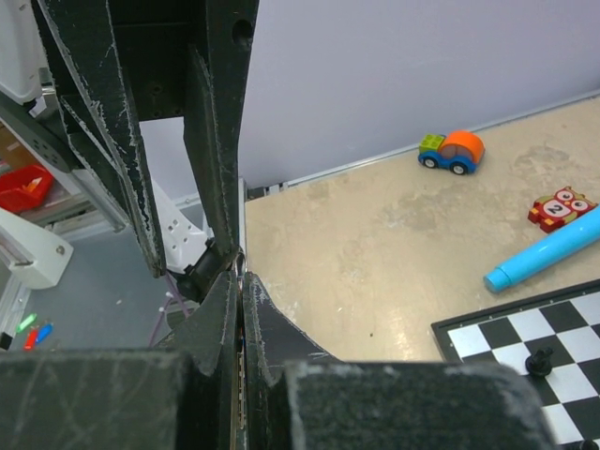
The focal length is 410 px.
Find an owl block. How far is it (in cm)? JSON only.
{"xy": [559, 208], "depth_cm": 55.9}
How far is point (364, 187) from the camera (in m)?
0.742
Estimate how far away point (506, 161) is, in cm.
66.2
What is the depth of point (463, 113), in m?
0.765
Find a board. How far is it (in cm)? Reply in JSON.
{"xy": [575, 319], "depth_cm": 46.5}
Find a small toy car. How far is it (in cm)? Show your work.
Position in the image: (451, 152)
Opposite edges: (447, 168), (456, 131)
Apparent size = √((456 - 447)² + (168 - 131)²) = 38 px
True size ≈ 6.0 cm
Distance from the camera = focal length × true size / apparent size = 410 × 6.0 / 38 = 64.7 cm
